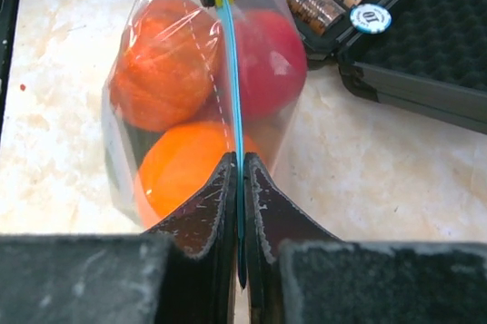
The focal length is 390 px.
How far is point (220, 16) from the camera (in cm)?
18.4
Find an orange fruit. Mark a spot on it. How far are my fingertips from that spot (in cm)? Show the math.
Where the fingertips would meet: at (242, 163), depth ≈ 14.9 cm
Orange fruit: at (168, 61), depth ≈ 20.0 cm
Forward = object depth - fingertip depth = 20.0 - 14.9 = 5.1 cm
Right of the fingertips ≈ -3.9 cm
Down from the fingertips ≈ -4.5 cm
Distance = √(forward² + right² + down²) = √(5.1² + (-3.9)² + (-4.5)²) = 7.8 cm
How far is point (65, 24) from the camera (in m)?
0.406
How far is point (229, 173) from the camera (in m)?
0.122
